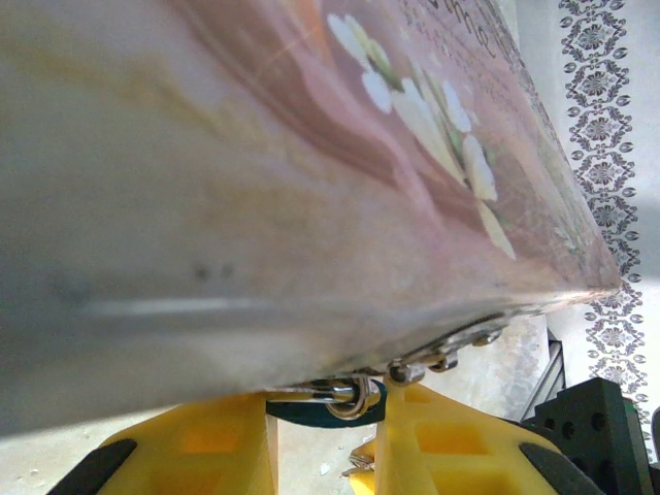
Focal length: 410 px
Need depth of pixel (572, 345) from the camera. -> 0.621 m
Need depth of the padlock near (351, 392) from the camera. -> 0.079 m
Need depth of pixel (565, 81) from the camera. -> 0.557 m
